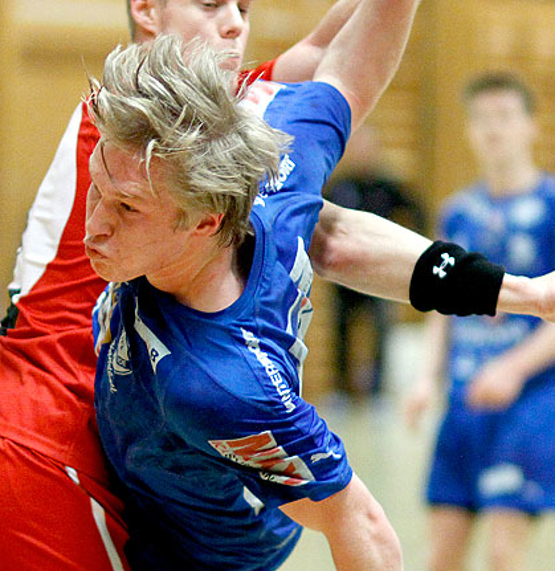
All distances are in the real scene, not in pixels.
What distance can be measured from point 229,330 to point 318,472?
28cm

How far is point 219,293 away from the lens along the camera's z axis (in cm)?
445

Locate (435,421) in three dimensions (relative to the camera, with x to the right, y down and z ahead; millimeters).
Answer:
(1170, 1013, 21297)

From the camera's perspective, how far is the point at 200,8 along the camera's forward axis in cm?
519

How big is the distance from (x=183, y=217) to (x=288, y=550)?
4.26 ft

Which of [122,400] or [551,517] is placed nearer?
[122,400]

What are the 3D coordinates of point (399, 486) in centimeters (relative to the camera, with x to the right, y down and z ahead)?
(67, 110, 1573)

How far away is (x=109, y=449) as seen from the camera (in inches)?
189

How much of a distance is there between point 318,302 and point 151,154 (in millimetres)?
19267

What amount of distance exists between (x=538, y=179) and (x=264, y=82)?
15.4 feet

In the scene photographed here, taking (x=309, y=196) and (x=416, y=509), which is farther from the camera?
(x=416, y=509)

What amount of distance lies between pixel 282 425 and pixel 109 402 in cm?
41

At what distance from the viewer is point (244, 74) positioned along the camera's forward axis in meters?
4.66

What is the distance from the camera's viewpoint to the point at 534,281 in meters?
4.74

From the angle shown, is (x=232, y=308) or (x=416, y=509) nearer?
(x=232, y=308)

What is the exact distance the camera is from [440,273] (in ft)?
15.8

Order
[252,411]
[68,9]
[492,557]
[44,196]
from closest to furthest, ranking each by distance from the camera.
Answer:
[252,411], [44,196], [492,557], [68,9]

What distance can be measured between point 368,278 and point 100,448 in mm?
557

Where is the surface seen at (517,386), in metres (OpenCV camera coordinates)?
(0.75, 0.32, 8.99)

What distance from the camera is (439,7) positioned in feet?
81.9

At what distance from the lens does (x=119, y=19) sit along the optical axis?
73.7 ft

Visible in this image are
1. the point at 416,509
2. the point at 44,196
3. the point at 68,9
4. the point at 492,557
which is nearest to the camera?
the point at 44,196

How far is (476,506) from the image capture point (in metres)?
9.13
